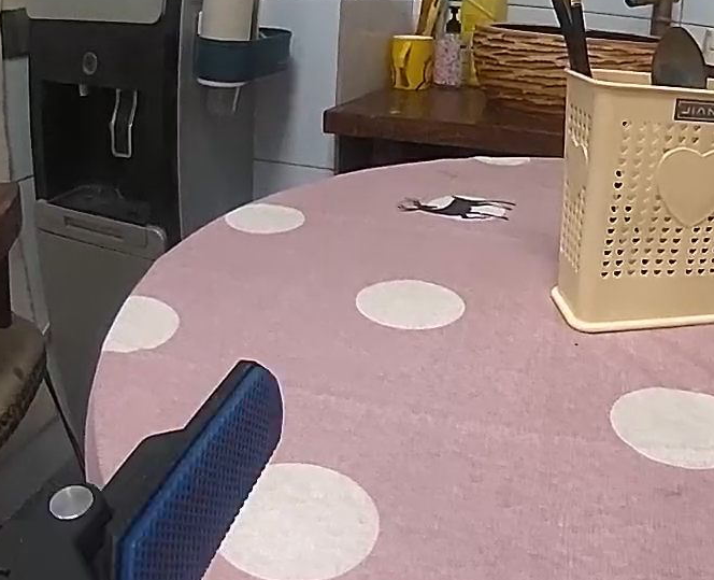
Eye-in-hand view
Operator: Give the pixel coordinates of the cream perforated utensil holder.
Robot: 672,199
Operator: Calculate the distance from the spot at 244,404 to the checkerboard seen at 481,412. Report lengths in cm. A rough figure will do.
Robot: not in the image
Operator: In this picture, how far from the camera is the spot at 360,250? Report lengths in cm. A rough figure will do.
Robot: 51 centimeters
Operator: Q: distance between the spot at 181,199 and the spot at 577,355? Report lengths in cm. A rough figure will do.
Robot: 78 centimeters
